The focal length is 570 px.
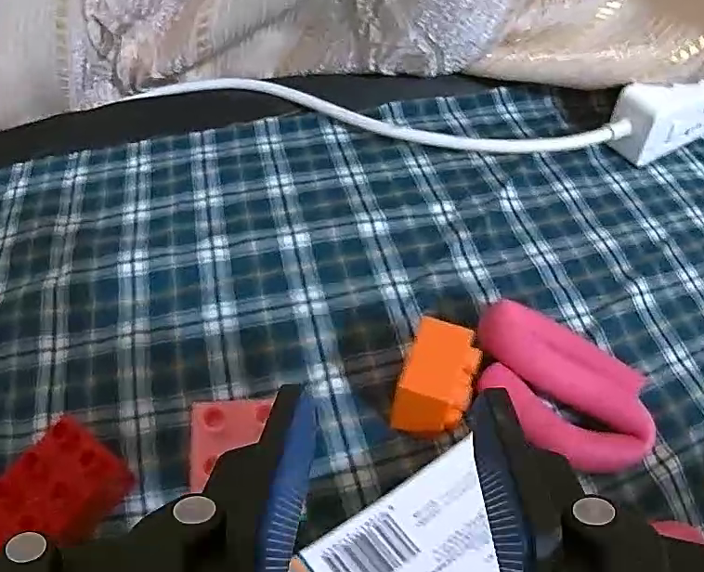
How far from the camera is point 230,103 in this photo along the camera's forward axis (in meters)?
0.337

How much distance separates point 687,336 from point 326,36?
261 millimetres

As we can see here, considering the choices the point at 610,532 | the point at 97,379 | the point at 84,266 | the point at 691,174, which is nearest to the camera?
the point at 610,532

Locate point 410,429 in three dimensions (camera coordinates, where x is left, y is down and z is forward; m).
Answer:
(-0.021, 0.053, 0.204)

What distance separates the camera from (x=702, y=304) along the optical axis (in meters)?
0.248

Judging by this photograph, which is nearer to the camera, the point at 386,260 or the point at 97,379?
the point at 97,379

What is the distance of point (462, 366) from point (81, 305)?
16.7 centimetres

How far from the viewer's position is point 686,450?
19.7cm

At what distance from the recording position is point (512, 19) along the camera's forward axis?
1.070 ft

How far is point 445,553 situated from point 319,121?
0.830 ft

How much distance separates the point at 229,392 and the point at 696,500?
189 mm

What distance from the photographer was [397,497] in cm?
17.1

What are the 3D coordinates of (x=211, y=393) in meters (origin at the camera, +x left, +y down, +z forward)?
(0.055, 0.042, 0.215)

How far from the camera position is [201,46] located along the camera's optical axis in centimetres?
30.7

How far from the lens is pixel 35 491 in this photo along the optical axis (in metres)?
0.162

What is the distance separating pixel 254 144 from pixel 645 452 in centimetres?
25.3

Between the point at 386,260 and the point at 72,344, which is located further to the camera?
the point at 386,260

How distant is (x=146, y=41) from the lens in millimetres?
301

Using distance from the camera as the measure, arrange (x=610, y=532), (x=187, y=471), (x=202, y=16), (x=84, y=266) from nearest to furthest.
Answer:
(x=610, y=532) < (x=187, y=471) < (x=84, y=266) < (x=202, y=16)

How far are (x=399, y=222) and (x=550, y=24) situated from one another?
0.596 ft

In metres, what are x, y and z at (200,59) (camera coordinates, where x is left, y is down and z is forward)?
(0.095, -0.136, 0.321)

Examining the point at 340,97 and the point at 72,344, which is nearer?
the point at 72,344

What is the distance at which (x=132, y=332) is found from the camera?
230 mm
